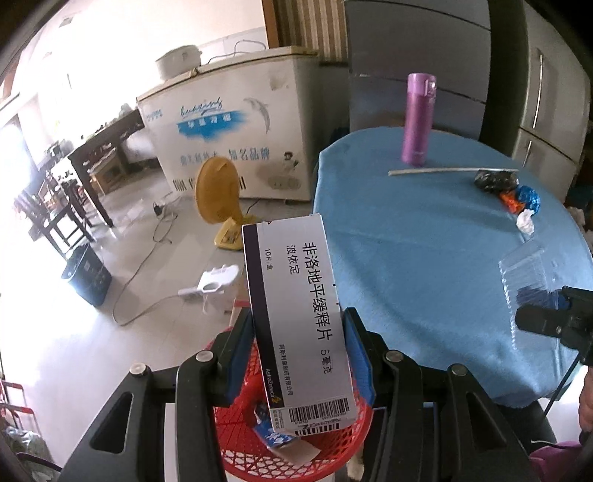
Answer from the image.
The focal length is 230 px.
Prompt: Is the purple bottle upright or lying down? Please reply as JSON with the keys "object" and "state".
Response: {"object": "purple bottle", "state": "upright"}

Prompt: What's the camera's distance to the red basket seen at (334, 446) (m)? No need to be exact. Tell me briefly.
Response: Maybe 0.19 meters.

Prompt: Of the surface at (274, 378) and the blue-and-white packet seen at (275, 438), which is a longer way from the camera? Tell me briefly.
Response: The blue-and-white packet seen at (275, 438) is deeper.

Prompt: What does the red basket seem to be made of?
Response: The red basket seems to be made of plastic.

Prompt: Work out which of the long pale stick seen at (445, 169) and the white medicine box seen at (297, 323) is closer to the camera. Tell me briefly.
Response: Looks like the white medicine box.

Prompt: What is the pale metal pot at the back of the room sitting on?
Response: The pot is sitting on top of the white chest freezer.

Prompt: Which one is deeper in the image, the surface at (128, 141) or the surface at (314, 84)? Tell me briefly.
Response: The surface at (128, 141) is further.

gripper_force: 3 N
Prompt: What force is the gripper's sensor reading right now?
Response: 3 N

